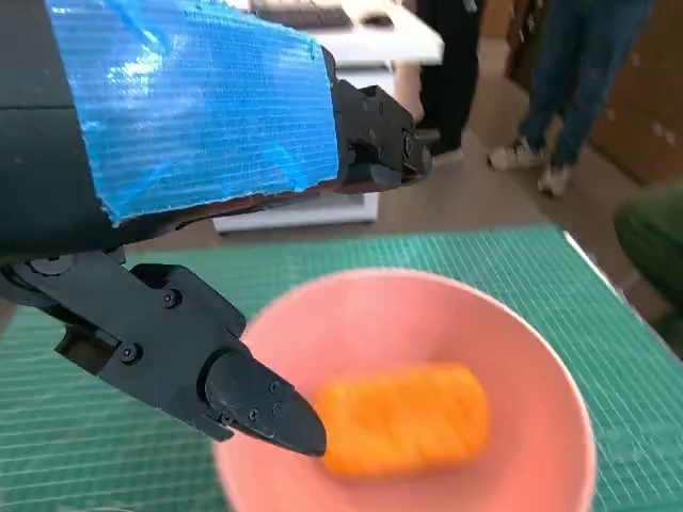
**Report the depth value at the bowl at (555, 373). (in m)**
0.239

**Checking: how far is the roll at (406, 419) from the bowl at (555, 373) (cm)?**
9.0

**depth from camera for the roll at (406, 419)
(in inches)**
9.8

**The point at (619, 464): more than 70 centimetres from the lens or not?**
No.

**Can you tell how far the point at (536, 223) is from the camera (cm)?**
174.0

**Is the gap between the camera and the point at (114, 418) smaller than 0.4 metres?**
Yes.

